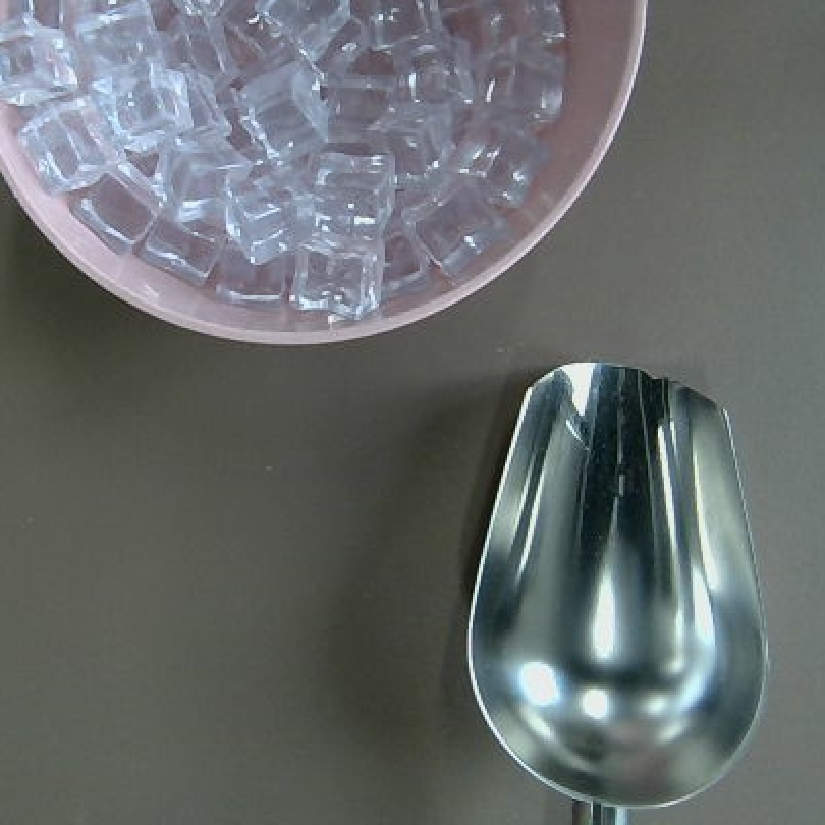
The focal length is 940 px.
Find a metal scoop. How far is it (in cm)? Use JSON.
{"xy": [616, 616], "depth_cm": 33.0}
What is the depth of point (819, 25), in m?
0.350
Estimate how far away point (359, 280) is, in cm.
29.1
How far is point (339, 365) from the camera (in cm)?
36.7
